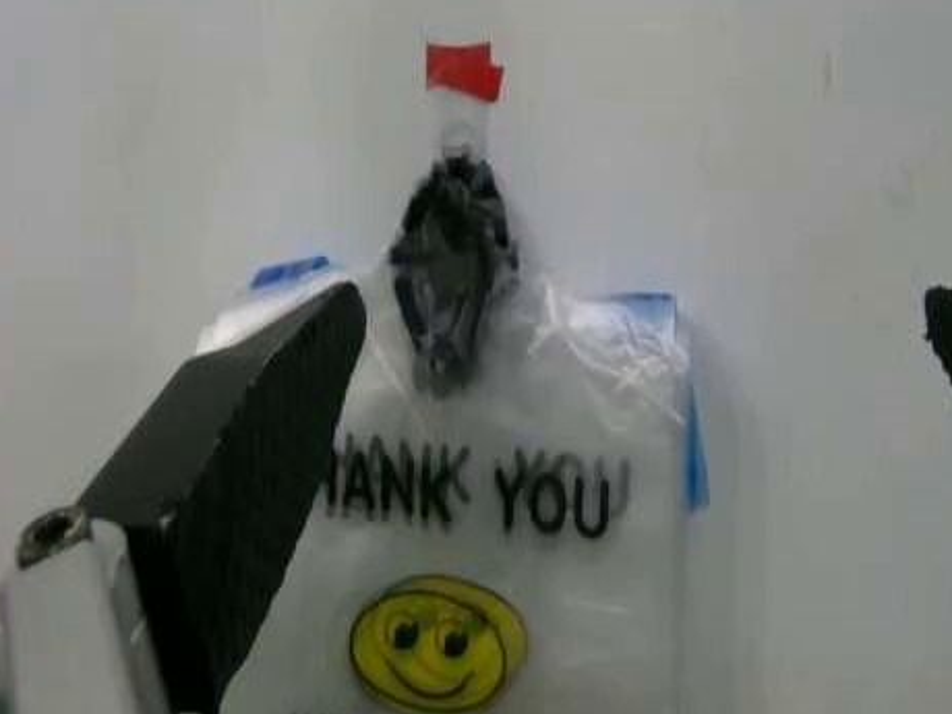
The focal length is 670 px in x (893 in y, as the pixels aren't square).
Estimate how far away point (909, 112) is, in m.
0.447
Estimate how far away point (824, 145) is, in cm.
45.5
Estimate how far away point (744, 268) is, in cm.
46.2
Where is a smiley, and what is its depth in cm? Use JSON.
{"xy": [437, 642], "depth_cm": 45.2}
